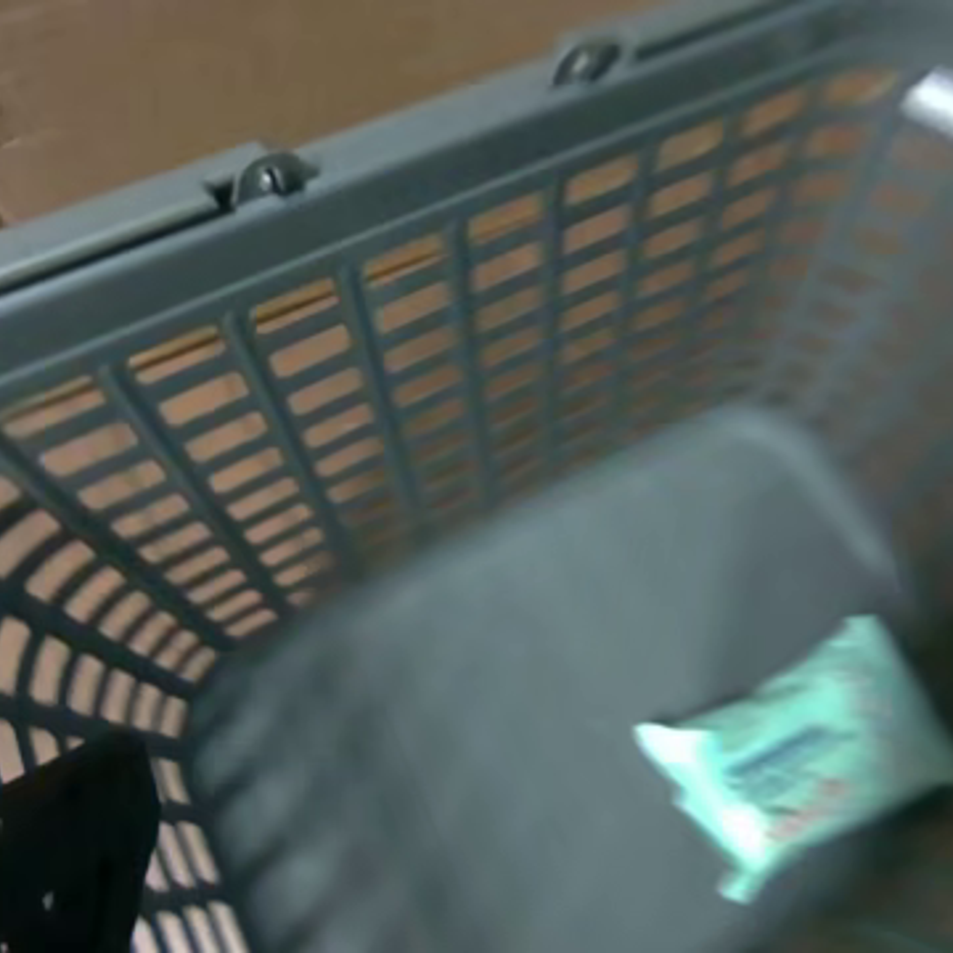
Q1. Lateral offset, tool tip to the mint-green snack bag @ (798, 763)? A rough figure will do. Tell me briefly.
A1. Something like 4 in to the right.

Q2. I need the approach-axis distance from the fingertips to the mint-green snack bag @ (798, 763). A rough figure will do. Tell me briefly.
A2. It's 9 in.

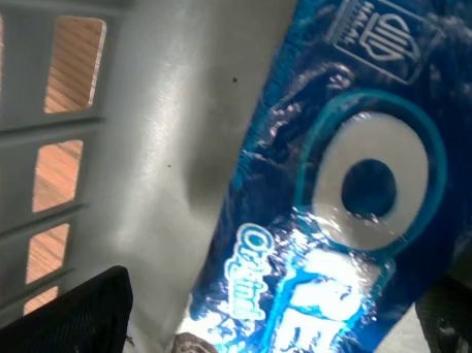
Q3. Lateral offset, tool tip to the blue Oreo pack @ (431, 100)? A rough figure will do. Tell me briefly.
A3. Something like 1 in to the right.

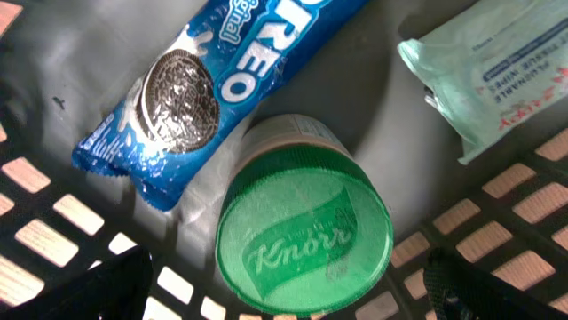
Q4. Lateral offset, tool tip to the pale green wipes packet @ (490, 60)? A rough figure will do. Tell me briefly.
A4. Something like 4 in to the right.

